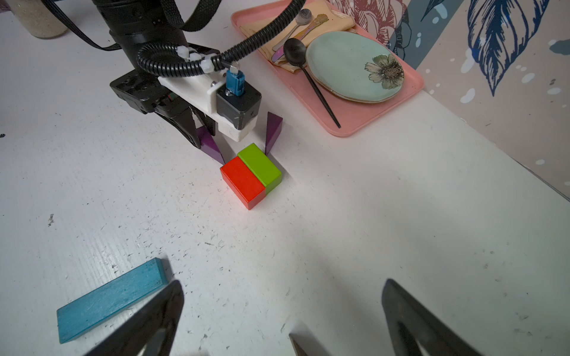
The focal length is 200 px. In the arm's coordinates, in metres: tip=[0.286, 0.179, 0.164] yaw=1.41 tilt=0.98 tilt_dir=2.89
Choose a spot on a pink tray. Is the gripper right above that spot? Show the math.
Pink tray: at (355, 114)
Going straight down, the gripper lands at: (265, 294)
Error right in the picture ≈ 0.148 m
Error up in the picture ≈ 0.269 m
Picture right, in the arm's axes = (cos(yaw), sin(yaw)) = (cos(1.41), sin(1.41)) = (0.160, 0.987)
Picture up, in the arm's axes = (-sin(yaw), cos(yaw)) = (-0.987, 0.160)
Move = error right · picture right + error up · picture up = 0.148 · (0.160, 0.987) + 0.269 · (-0.987, 0.160) = (-0.242, 0.189) m
Target = tip + move = (0.286, 0.179) + (-0.242, 0.189) = (0.044, 0.368) m
Length of the move = √((-0.242)² + 0.189²) = 0.307 m
Lined up (within 0.02 m)? 0.307 ≥ 0.02, so no
